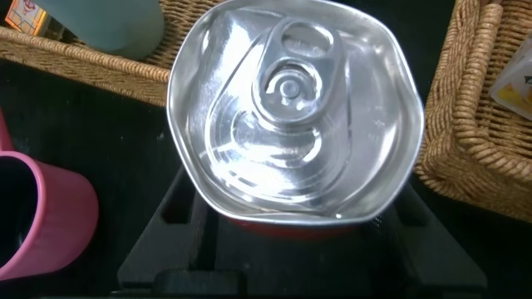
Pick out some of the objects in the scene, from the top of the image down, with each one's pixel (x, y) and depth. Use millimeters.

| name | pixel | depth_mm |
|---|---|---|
| orange and white box | [24, 16] | 257 |
| brown wicker basket | [146, 80] | 178 |
| brown wicker basket | [477, 151] | 116 |
| pink mug | [49, 213] | 171 |

